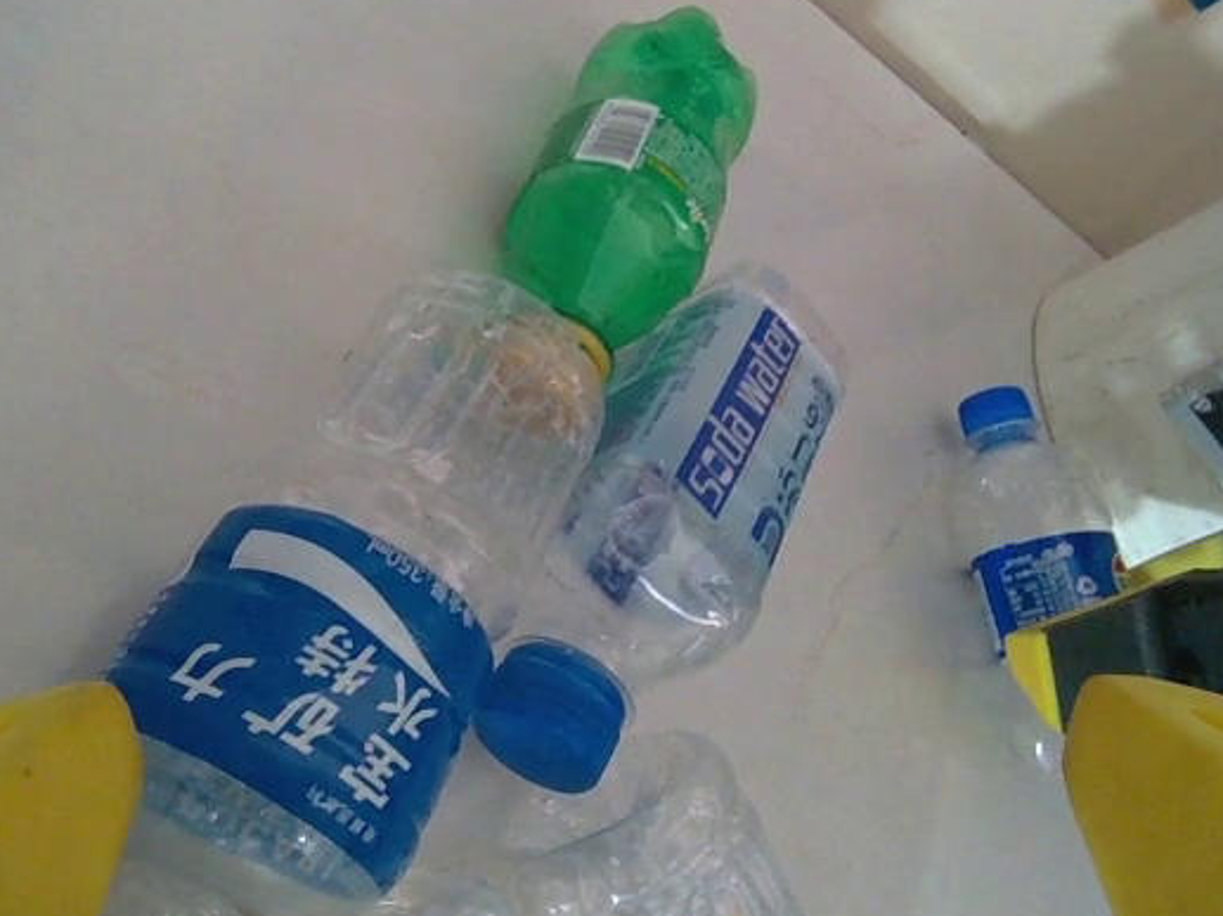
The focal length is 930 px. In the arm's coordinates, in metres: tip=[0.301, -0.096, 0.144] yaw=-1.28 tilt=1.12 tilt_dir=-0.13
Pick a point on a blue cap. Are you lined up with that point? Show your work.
Blue cap: pixel (552, 715)
Spot straight below the gripper: (314, 788)
Offset right in the image ≈ 0.061 m
Offset up in the image ≈ 0.020 m
Image right, in the arm's axes = (cos(yaw), sin(yaw)) = (cos(-1.28), sin(-1.28)) = (0.287, -0.958)
Image up, in the arm's axes = (-sin(yaw), cos(yaw)) = (0.958, 0.287)
Move = offset right × image right + offset up × image up = 0.061 × (0.287, -0.958) + 0.020 × (0.958, 0.287) = (0.037, -0.053) m
Goal = tip + move = (0.301, -0.096) + (0.037, -0.053) = (0.338, -0.149) m
Length of the move = √(0.037² + (-0.053)²) = 0.065 m
Lined up (within 0.02 m)? 0.065 ≥ 0.02, so no
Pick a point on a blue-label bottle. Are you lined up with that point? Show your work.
Blue-label bottle: pixel (299, 727)
Spot straight below the gripper: (314, 788)
Offset right in the image ≈ -0.004 m
Offset up in the image ≈ 0.008 m
Image right, in the arm's axes = (cos(yaw), sin(yaw)) = (cos(-1.28), sin(-1.28)) = (0.287, -0.958)
Image up, in the arm's axes = (-sin(yaw), cos(yaw)) = (0.958, 0.287)
Move = offset right × image right + offset up × image up = -0.004 × (0.287, -0.958) + 0.008 × (0.958, 0.287) = (0.007, 0.006) m
Goal = tip + move = (0.301, -0.096) + (0.007, 0.006) = (0.308, -0.090) m
Length of the move = √(0.007² + 0.006²) = 0.009 m
Lined up (within 0.02 m)? 0.009 < 0.02, so yes
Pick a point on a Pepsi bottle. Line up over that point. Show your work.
Pepsi bottle: pixel (1032, 550)
Spot straight below the gripper: (314, 788)
Offset right in the image ≈ 0.299 m
Offset up in the image ≈ 0.107 m
Image right, in the arm's axes = (cos(yaw), sin(yaw)) = (cos(-1.28), sin(-1.28)) = (0.287, -0.958)
Image up, in the arm's axes = (-sin(yaw), cos(yaw)) = (0.958, 0.287)
Move = offset right × image right + offset up × image up = 0.299 × (0.287, -0.958) + 0.107 × (0.958, 0.287) = (0.188, -0.256) m
Goal = tip + move = (0.301, -0.096) + (0.188, -0.256) = (0.489, -0.352) m
Length of the move = √(0.188² + (-0.256)²) = 0.318 m
Lined up before moving (within 0.02 m)? 0.318 ≥ 0.02, so no
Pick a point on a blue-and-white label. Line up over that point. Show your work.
Blue-and-white label: pixel (713, 467)
Spot straight below the gripper: (314, 788)
Offset right in the image ≈ 0.096 m
Offset up in the image ≈ 0.081 m
Image right, in the arm's axes = (cos(yaw), sin(yaw)) = (cos(-1.28), sin(-1.28)) = (0.287, -0.958)
Image up, in the arm's axes = (-sin(yaw), cos(yaw)) = (0.958, 0.287)
Move = offset right × image right + offset up × image up = 0.096 × (0.287, -0.958) + 0.081 × (0.958, 0.287) = (0.105, -0.069) m
Goal = tip + move = (0.301, -0.096) + (0.105, -0.069) = (0.406, -0.165) m
Length of the move = √(0.105² + (-0.069)²) = 0.126 m
Lined up before moving (within 0.02 m)? 0.126 ≥ 0.02, so no
